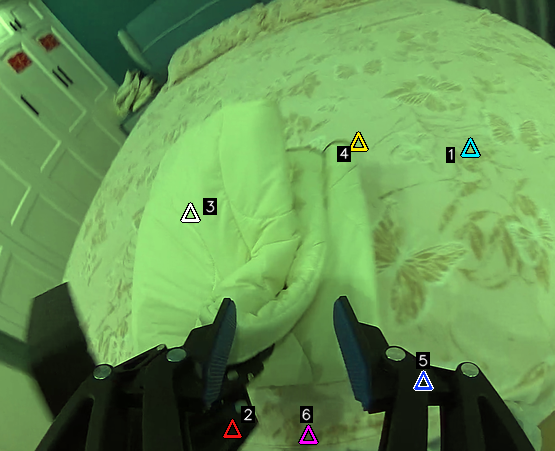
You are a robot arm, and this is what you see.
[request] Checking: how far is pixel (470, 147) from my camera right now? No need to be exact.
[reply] 0.26 m.
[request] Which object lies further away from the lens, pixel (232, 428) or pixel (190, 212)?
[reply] Pixel (190, 212).
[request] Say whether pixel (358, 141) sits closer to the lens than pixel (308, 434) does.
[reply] Nope.
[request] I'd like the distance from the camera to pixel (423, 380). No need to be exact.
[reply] 0.06 m.
